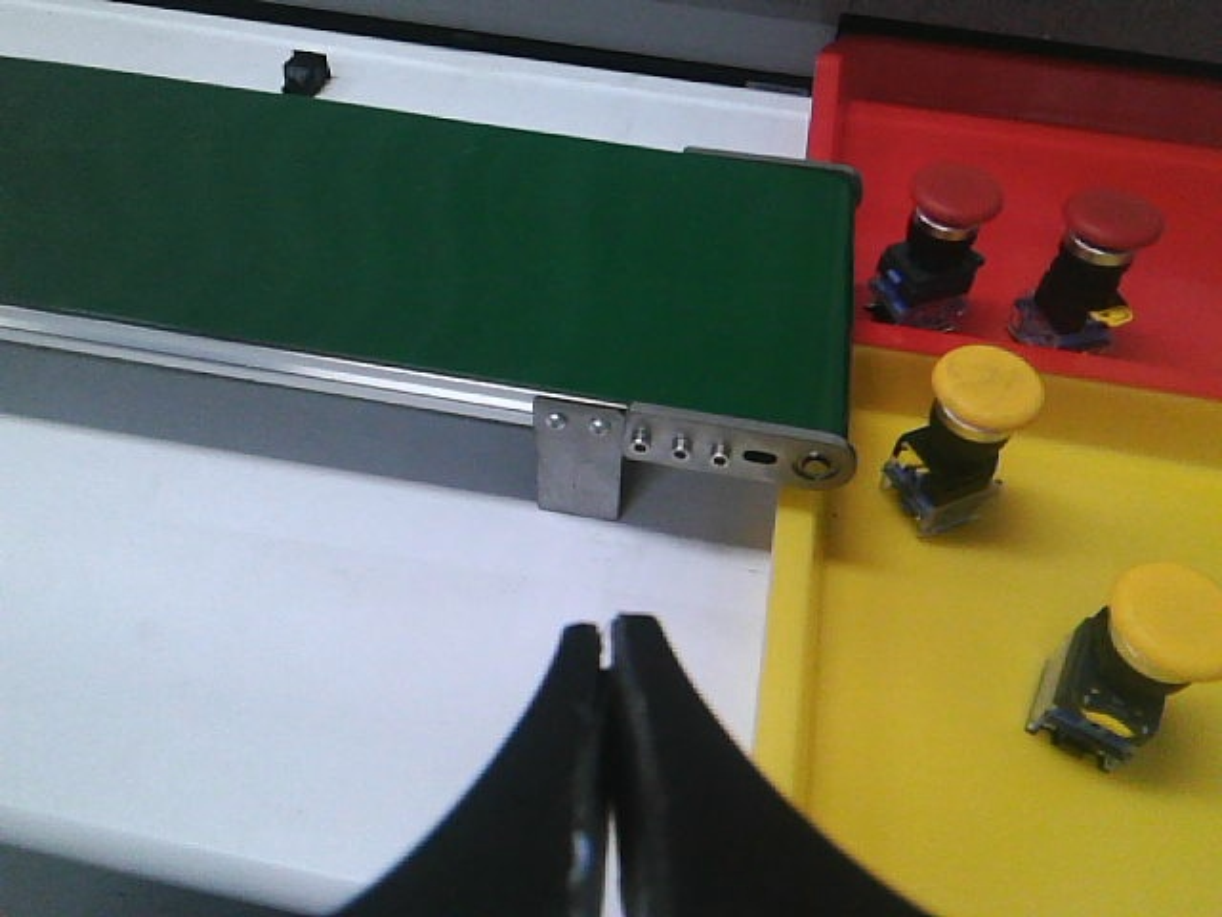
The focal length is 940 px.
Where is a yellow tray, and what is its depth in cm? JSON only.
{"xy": [909, 644], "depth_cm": 34.7}
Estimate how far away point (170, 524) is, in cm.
37.4
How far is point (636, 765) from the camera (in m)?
0.083
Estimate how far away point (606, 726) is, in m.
0.089
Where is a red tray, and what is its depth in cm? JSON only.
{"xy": [1058, 125], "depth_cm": 55.2}
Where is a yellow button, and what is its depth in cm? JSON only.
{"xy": [1165, 606], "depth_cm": 27.3}
